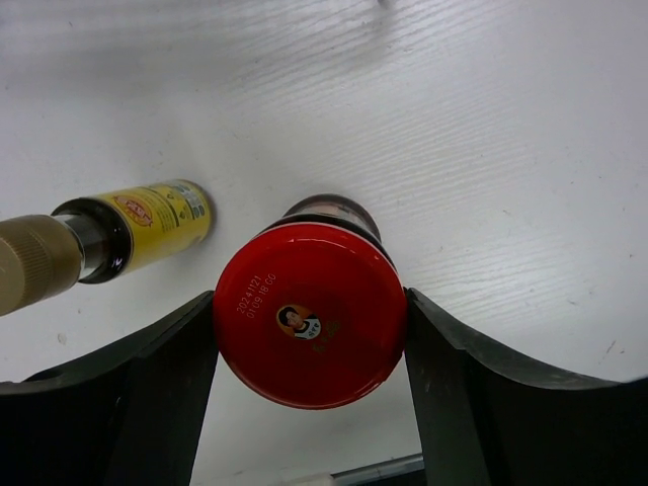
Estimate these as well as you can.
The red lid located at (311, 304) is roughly 0.060 m across.
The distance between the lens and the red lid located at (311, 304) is 0.123 m.
